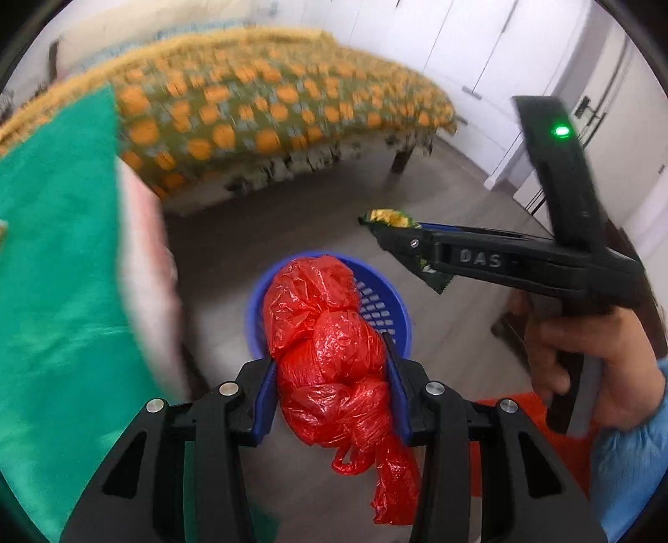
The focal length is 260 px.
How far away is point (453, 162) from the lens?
1.414 metres

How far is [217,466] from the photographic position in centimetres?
4.4

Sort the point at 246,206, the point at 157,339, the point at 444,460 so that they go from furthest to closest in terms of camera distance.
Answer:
the point at 246,206 > the point at 157,339 > the point at 444,460

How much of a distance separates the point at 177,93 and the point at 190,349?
0.547 m

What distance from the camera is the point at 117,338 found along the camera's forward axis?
0.289 ft

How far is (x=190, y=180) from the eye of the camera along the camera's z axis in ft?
1.243

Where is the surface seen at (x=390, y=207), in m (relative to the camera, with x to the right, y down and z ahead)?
(0.225, -0.281, 0.955)

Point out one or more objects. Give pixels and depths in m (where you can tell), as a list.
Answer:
- orange-spotted cover [271,105]: 0.404 m
- blue mesh basket [386,310]
- crumpled red plastic bag [330,355]: 0.088 m
- green cloth [54,293]
- packet [390,216]

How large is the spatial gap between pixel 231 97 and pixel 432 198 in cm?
96.8

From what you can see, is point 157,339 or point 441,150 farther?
point 441,150

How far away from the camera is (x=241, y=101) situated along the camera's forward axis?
37.2cm

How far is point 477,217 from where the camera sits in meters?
1.112

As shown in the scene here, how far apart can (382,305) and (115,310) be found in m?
0.406

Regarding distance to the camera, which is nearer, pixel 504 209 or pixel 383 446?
pixel 383 446

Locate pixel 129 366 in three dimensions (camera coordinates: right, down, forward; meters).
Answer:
(-0.094, 0.040, 0.085)

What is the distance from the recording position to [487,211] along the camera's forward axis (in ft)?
3.858

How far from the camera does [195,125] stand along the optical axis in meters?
0.333

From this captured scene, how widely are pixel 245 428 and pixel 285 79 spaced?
604mm
